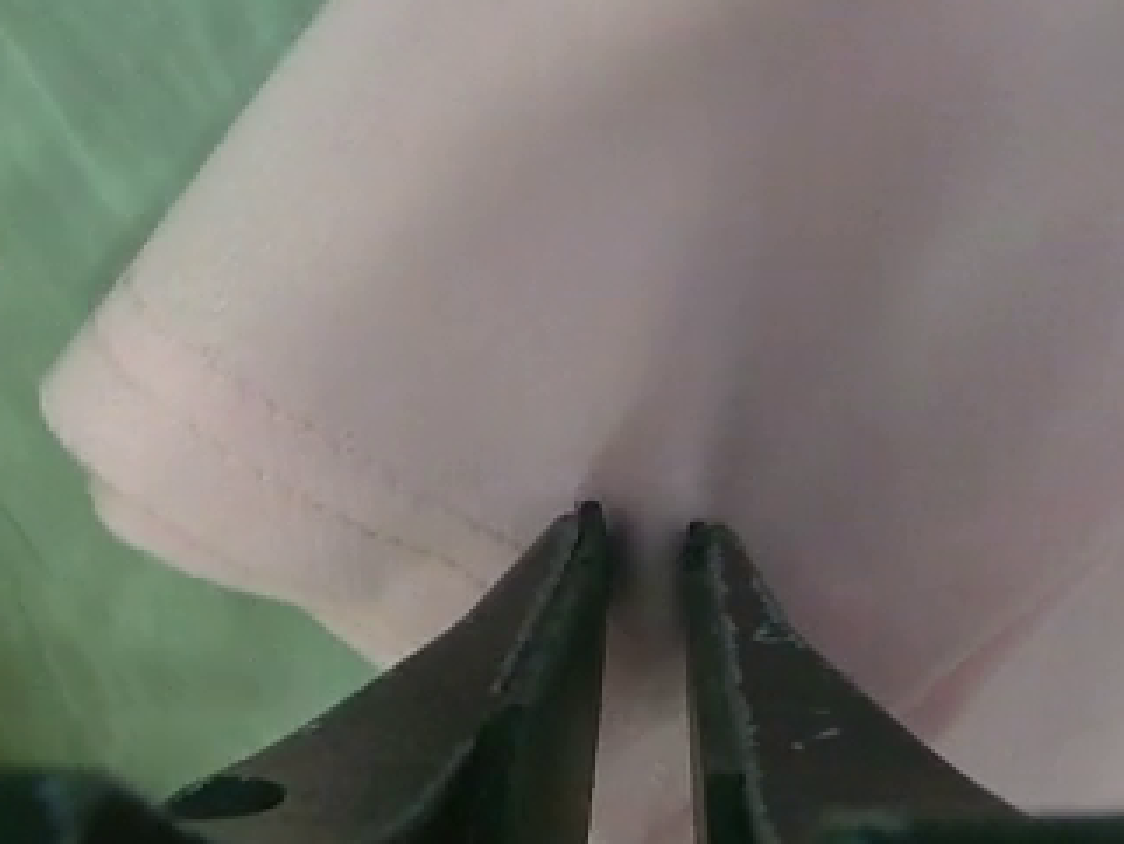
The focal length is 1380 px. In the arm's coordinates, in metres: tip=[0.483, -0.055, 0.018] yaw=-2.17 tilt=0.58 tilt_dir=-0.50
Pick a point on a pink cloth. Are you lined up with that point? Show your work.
Pink cloth: pixel (1090, 92)
Spot straight below the gripper: (646, 544)
Offset right in the picture ≈ 0.043 m
Offset up in the picture ≈ 0.050 m
Picture right, in the arm's axes = (cos(yaw), sin(yaw)) = (cos(-2.17), sin(-2.17)) = (-0.564, -0.826)
Picture up, in the arm's axes = (-sin(yaw), cos(yaw)) = (0.826, -0.564)
Move = offset right × picture right + offset up × picture up = 0.043 × (-0.564, -0.826) + 0.050 × (0.826, -0.564) = (0.017, -0.064) m
Target = tip + move = (0.483, -0.055) + (0.017, -0.064) = (0.500, -0.119) m
Distance to move = √(0.017² + (-0.064)²) = 0.066 m
Lined up (within 0.02 m)? 0.066 ≥ 0.02, so no
